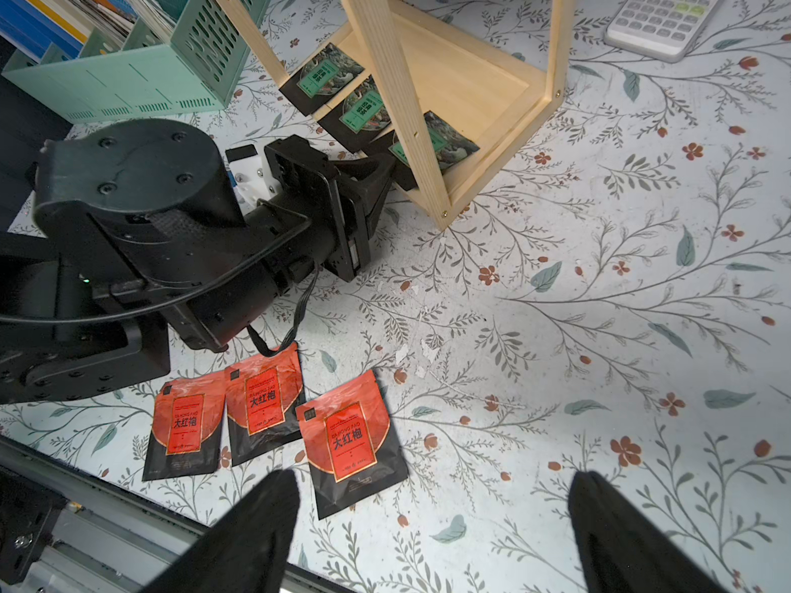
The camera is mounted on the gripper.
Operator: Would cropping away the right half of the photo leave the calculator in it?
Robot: No.
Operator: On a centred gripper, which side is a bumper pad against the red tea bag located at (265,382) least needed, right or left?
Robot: Right.
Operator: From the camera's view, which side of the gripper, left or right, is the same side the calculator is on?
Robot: Right.
